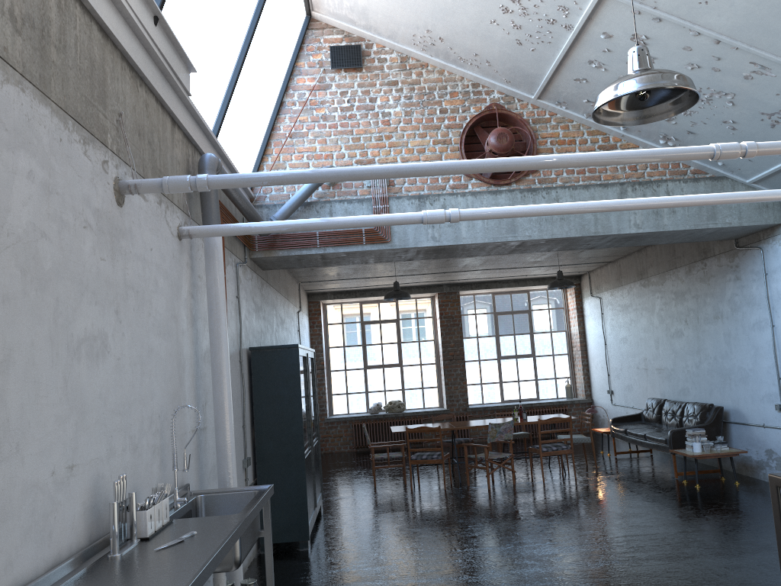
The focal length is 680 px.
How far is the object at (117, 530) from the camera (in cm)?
334.9
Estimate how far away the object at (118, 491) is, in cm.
330.8
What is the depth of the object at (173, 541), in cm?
340.9
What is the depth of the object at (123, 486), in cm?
339.0
